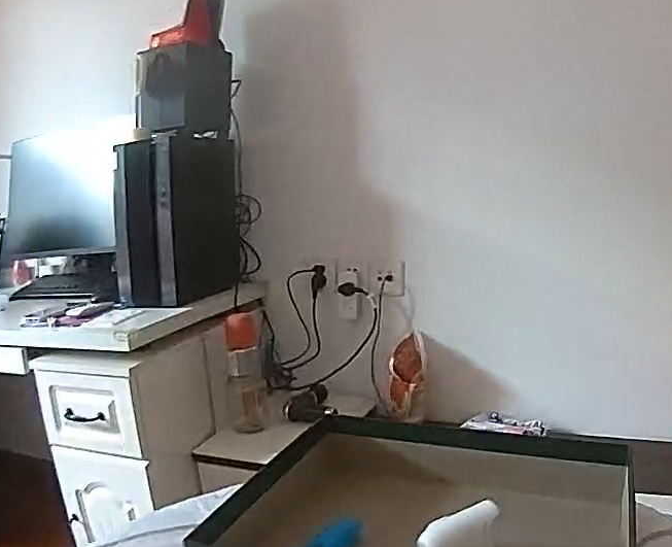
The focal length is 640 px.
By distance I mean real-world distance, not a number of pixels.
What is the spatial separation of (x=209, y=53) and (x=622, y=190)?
38.75 inches

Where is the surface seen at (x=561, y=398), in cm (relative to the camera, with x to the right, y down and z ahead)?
(51.8, 28.3, 138.2)

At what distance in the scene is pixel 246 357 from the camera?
4.463ft

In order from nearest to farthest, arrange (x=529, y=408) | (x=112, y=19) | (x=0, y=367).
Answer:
(x=0, y=367) → (x=529, y=408) → (x=112, y=19)

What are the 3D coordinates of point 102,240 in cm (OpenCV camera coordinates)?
(-63.2, -10.7, 163.6)

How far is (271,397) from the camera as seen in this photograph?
153.8 centimetres

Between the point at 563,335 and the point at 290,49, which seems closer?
the point at 563,335

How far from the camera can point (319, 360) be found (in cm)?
158.7

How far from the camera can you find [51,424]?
1.264 meters

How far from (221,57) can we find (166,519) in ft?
3.979

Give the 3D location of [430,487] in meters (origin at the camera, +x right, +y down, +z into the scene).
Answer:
(0.080, 0.186, 0.528)

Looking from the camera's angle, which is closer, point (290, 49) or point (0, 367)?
point (0, 367)

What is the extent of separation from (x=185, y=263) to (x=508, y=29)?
0.880 m

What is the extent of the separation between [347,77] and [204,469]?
3.133ft

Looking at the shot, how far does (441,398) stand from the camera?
1.494 m

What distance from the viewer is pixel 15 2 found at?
1941mm

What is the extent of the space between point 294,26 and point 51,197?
2.665ft

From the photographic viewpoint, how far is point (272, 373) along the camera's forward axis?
1.610 m

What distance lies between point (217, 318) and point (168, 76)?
0.564 m

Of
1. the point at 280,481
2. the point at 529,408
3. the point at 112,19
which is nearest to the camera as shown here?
the point at 280,481

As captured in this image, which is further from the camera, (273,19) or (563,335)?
(273,19)

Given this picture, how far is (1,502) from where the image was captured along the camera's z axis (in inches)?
76.27

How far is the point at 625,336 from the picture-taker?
1.312 meters
